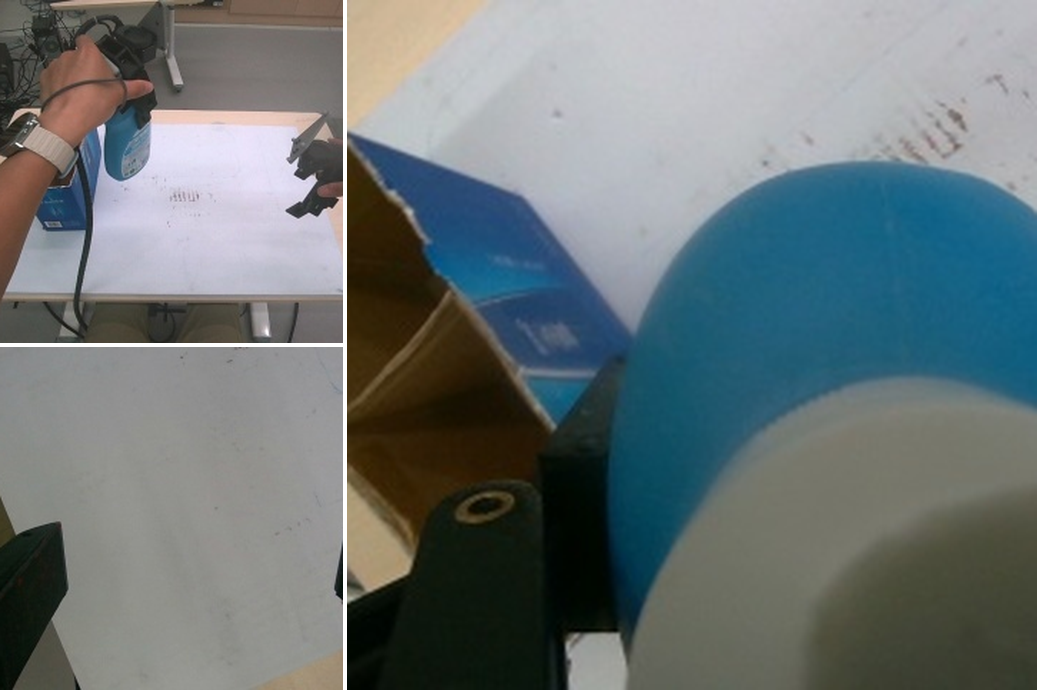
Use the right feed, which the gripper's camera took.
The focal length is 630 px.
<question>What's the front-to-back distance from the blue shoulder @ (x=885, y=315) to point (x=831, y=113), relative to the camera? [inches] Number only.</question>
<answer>12.6</answer>
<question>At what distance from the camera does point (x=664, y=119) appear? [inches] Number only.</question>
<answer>16.8</answer>
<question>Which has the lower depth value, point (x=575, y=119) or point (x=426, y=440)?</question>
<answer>point (x=426, y=440)</answer>
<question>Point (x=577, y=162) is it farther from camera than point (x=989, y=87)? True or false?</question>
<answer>true</answer>
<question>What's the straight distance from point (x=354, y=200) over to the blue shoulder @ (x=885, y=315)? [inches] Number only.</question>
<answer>13.8</answer>
